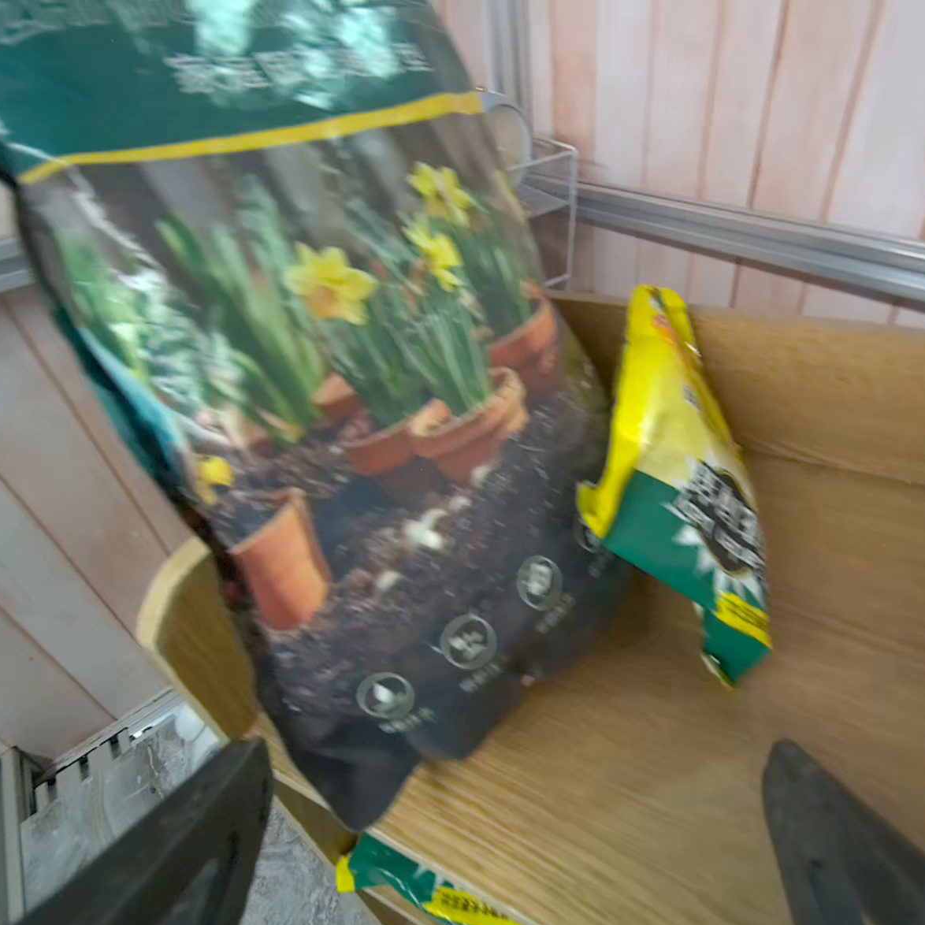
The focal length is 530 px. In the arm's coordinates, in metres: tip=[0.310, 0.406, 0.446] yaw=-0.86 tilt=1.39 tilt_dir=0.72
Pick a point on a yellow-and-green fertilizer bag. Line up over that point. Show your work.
Yellow-and-green fertilizer bag: at (668, 507)
Spot straight below the gripper: below the picture
Gap right in the picture ≈ 0.049 m
Gap up in the picture ≈ 0.094 m
Picture right, in the arm's axes = (cos(yaw), sin(yaw)) = (cos(-0.86), sin(-0.86)) = (0.652, -0.758)
Picture up, in the arm's axes = (-sin(yaw), cos(yaw)) = (0.758, 0.652)
Move = gap right * picture right + gap up * picture up = 0.049 * (0.652, -0.758) + 0.094 * (0.758, 0.652) = (0.103, 0.024) m
Target = tip + move = (0.310, 0.406) + (0.103, 0.024) = (0.413, 0.430) m
Length of the move = sqrt(0.103^2 + 0.024^2) = 0.106 m
Already lined up (within 0.02 m)? 0.106 >= 0.02, so no
